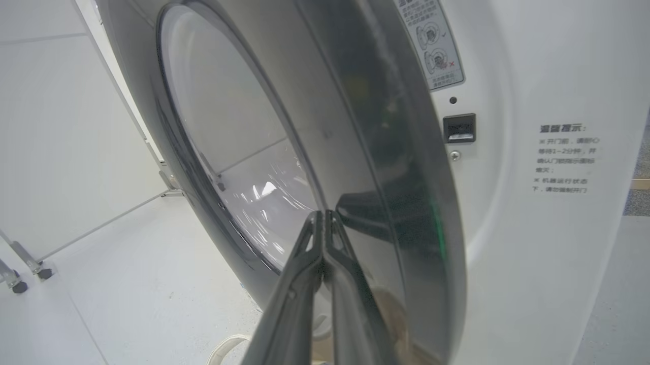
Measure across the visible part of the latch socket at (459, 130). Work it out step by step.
True size ≈ 2.1 cm
Endpoints: (459, 114), (460, 143)
Size in pixels = sqrt((460 - 459)^2 + (143 - 114)^2) = 29 px
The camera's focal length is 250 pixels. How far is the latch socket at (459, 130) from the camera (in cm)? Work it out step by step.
Depth = focal length * true size / size in pixels = 250 * 2.1 / 29 = 18.1 cm
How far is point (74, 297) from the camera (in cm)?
108.5
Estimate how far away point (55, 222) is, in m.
1.57
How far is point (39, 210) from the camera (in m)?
1.50
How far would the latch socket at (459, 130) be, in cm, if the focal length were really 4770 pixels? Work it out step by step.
Depth = focal length * true size / size in pixels = 4770 * 2.1 / 29 = 345.4 cm
